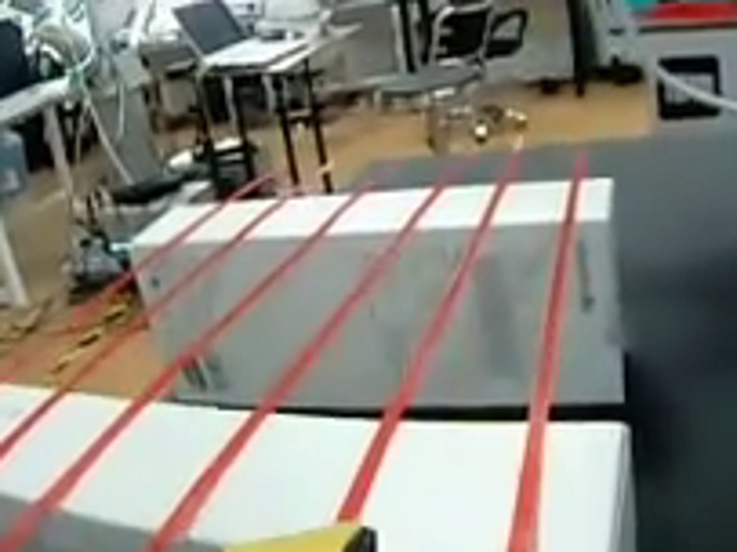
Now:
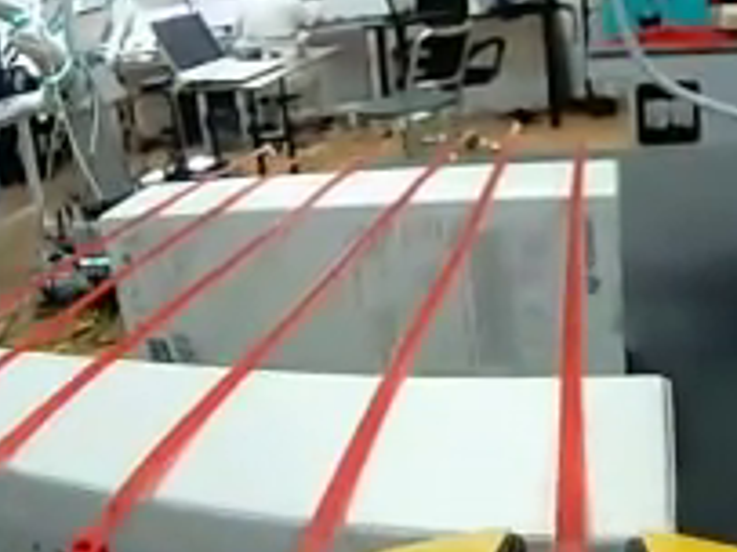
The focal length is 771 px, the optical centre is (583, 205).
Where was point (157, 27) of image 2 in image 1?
[180, 13]
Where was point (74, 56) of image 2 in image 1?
[98, 44]
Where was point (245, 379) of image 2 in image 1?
[267, 420]
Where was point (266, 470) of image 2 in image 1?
[285, 504]
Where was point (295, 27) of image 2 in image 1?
[318, 5]
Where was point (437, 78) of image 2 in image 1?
[460, 54]
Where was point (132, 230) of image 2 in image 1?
[160, 258]
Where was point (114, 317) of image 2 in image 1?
[146, 300]
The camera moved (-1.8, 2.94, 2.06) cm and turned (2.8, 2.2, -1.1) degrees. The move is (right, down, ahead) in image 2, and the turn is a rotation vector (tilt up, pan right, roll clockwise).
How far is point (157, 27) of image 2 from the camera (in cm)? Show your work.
Match in image 1: (180, 13)
Lens distortion: too large to triangulate
Depth by eye ≈ 221.6 cm
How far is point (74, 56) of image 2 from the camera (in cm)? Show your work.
Match in image 1: (98, 44)
Lens distortion: too large to triangulate
Depth by eye ≈ 242.0 cm
